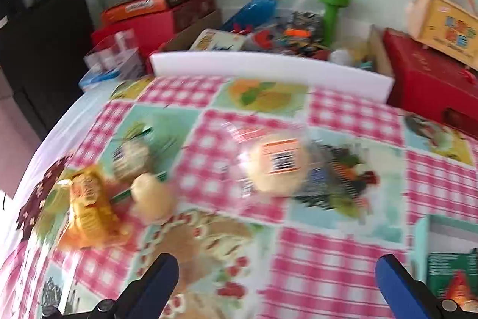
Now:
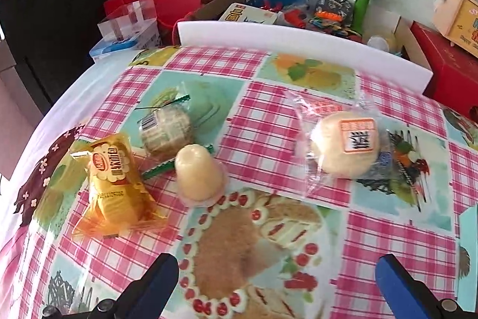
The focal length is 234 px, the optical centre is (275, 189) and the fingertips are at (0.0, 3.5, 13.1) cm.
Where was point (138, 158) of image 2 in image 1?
[110, 185]
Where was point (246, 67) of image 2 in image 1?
[204, 96]
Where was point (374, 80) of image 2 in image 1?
[327, 96]
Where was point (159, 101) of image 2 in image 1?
[130, 133]
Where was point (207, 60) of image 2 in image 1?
[172, 92]
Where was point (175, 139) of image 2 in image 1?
[137, 168]
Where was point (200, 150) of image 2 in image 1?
[150, 178]
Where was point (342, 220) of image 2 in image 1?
[274, 236]
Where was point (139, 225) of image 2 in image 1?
[109, 239]
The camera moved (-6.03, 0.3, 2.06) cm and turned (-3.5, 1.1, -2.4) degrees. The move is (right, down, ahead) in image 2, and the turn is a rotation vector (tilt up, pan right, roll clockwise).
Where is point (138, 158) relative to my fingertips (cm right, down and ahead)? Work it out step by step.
In image 1: (110, 185)
Lens distortion: too large to triangulate
Depth by eye: about 19.7 cm
Right of the camera: about -13.2 cm
Down from the camera: about -3.0 cm
Offset = (right, down, depth) - fingertips = (-13.2, -3.0, 19.7) - (0.0, 3.5, 13.1) = (-13.2, -6.5, 6.6) cm
Between the fingers? no
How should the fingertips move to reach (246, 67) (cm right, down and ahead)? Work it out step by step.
In image 1: (204, 96)
Lens distortion: too large to triangulate
Depth by eye: about 25.6 cm
Right of the camera: about -3.5 cm
Down from the camera: about -14.9 cm
Offset = (right, down, depth) - fingertips = (-3.5, -14.9, 25.6) - (0.0, 3.5, 13.1) = (-3.5, -18.4, 12.5) cm
Between the fingers? no
